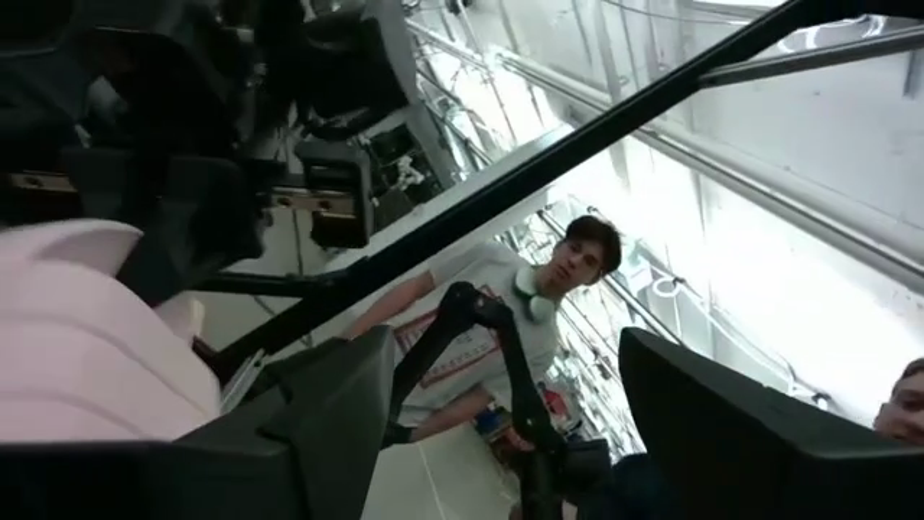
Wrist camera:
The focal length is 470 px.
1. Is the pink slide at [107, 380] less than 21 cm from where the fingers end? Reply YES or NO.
YES.
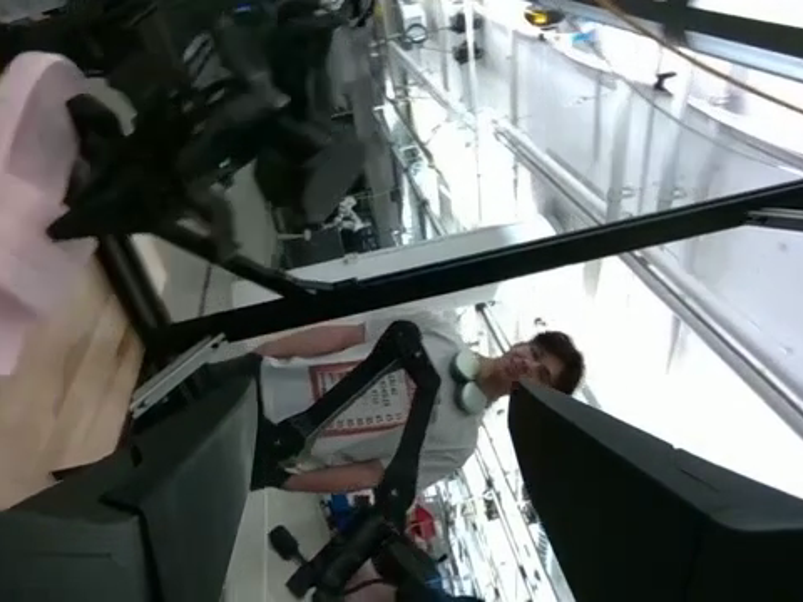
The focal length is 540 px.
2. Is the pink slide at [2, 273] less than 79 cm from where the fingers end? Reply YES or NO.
YES.
